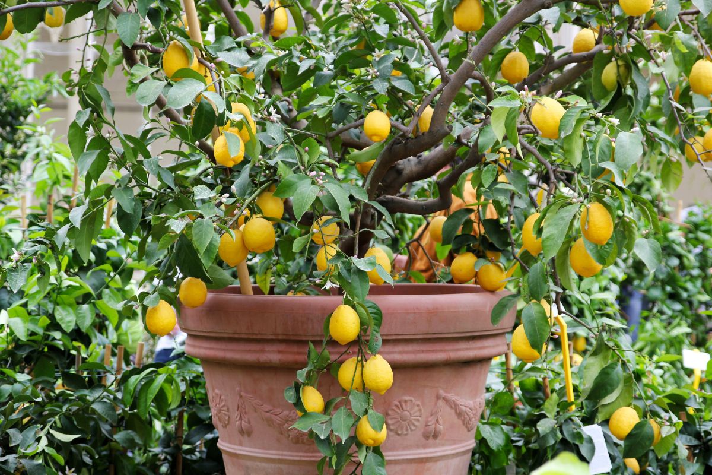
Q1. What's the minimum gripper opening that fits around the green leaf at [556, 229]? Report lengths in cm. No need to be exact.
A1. approx. 4 cm

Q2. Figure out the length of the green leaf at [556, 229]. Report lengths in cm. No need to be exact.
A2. approx. 9 cm

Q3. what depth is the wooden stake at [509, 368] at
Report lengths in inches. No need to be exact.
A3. approx. 102 in

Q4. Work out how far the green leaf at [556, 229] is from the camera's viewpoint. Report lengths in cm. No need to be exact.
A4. approx. 174 cm

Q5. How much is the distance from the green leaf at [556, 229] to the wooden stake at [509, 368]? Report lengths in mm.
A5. approx. 913 mm

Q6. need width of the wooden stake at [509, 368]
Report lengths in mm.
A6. approx. 14 mm

